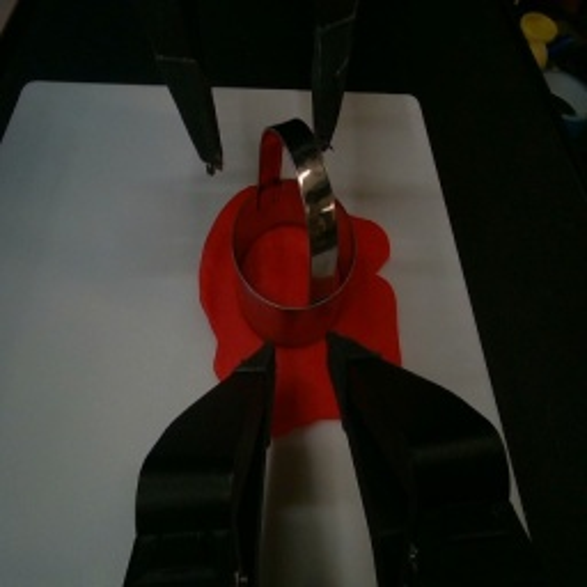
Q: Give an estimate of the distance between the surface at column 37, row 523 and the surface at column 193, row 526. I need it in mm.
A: approximately 110 millimetres
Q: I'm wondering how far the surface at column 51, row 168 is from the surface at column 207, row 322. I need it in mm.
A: approximately 124 millimetres
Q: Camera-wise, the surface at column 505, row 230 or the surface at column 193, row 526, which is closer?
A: the surface at column 193, row 526
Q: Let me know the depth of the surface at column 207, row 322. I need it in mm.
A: approximately 173 millimetres
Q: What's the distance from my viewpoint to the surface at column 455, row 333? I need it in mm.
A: approximately 176 millimetres
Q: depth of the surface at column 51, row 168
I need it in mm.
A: approximately 207 millimetres
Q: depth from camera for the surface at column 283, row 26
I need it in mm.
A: approximately 272 millimetres
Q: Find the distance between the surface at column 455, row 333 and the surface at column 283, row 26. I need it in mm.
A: approximately 212 millimetres
